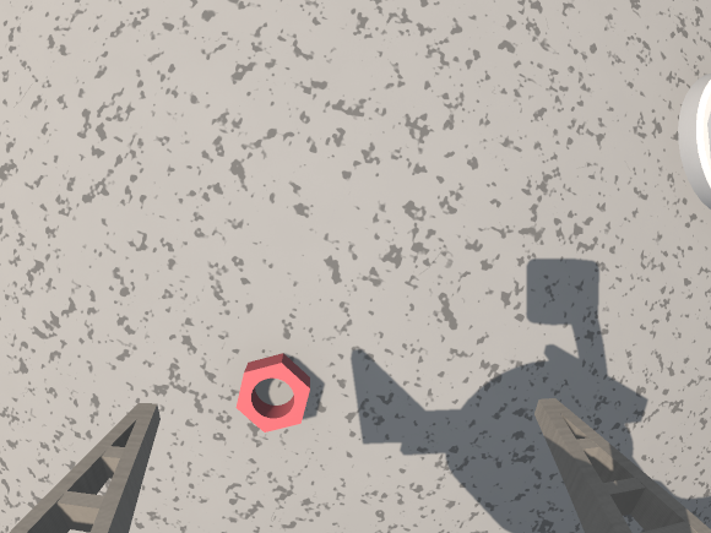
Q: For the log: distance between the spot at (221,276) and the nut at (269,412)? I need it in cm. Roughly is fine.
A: The distance is about 7 centimeters.
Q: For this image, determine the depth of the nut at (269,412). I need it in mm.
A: It's 250 millimeters away.
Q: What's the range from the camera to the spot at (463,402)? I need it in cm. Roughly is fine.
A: 27 centimeters.
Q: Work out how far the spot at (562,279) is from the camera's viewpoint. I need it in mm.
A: Around 264 millimeters.
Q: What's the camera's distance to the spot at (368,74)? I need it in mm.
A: Roughly 244 millimeters.
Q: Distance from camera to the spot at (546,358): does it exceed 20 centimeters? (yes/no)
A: Yes.
